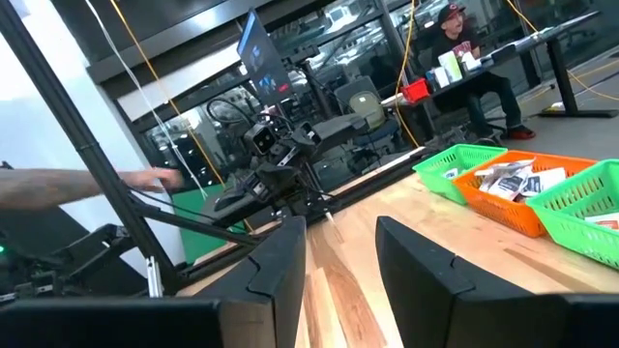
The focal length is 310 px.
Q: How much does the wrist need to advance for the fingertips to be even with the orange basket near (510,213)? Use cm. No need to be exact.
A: 25
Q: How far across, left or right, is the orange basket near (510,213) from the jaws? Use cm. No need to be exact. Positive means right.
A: 23
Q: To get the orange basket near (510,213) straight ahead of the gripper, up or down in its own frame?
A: down
